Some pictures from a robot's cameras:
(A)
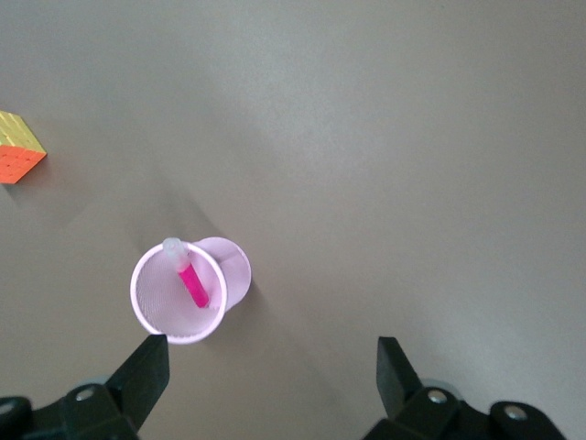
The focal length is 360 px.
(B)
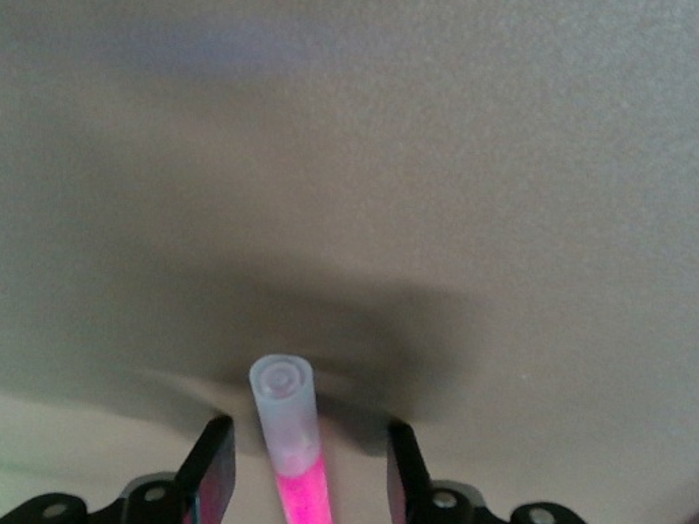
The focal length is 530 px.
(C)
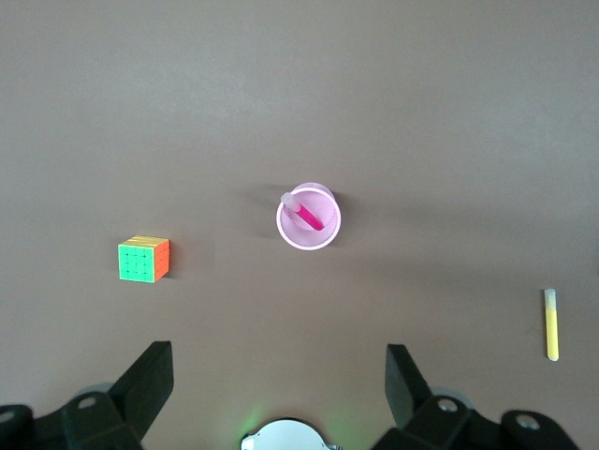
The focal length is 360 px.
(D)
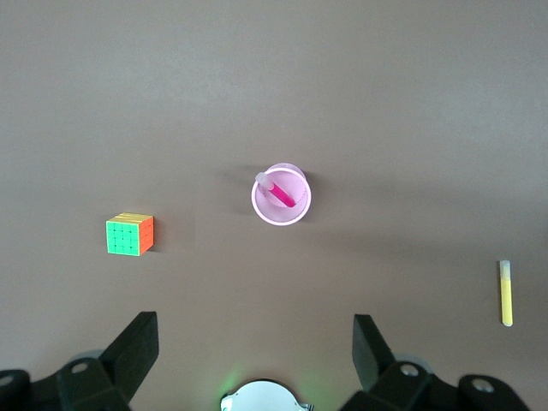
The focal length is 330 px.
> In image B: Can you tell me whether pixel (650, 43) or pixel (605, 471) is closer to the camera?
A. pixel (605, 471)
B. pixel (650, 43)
B. pixel (650, 43)
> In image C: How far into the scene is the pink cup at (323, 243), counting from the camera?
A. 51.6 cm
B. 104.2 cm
A. 51.6 cm
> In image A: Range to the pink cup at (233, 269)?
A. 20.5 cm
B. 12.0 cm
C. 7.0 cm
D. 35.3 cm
D. 35.3 cm
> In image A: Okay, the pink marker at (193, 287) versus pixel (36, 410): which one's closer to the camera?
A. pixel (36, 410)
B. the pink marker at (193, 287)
A. pixel (36, 410)
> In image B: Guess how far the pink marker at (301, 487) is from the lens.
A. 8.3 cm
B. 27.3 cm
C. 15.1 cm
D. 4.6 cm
C. 15.1 cm
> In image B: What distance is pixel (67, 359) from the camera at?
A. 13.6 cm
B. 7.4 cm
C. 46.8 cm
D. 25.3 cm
A. 13.6 cm
